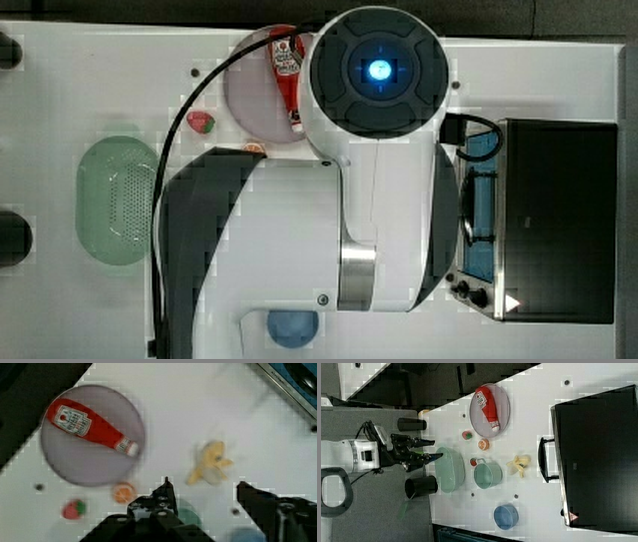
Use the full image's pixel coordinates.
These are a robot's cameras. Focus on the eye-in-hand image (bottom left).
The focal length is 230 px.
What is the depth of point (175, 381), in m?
0.589
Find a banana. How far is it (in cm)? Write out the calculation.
Pixel: (211, 461)
Opposite edges: (195, 458), (224, 472)
Apparent size = √((224 - 195)² + (472 - 458)²) = 32 px
Actual size ≈ 7.9 cm
Depth = focal length · actual size / apparent size = 230 · 7.9 / 32 = 56.8 cm
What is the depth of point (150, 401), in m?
0.587
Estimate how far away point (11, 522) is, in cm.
57.9
